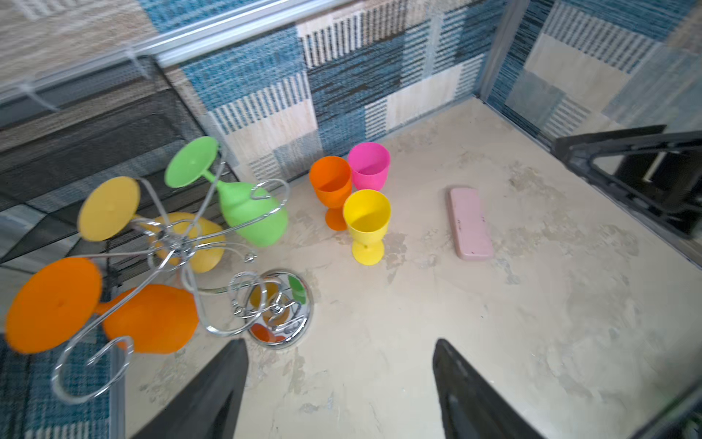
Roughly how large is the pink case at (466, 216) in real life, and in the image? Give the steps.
True size ~ 16.6 cm
Edge pixels: (459, 187), (477, 259)
Apparent size = sqrt((477 - 459)**2 + (259 - 187)**2) = 74 px
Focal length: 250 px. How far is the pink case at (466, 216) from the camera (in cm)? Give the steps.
Distance = focal length * true size / apparent size = 250 * 16.6 / 74 = 56.1 cm
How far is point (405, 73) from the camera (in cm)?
63.7
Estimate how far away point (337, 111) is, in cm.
62.5
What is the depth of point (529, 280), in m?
0.506
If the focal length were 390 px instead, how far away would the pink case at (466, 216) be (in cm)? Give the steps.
Distance = focal length * true size / apparent size = 390 * 16.6 / 74 = 87.5 cm
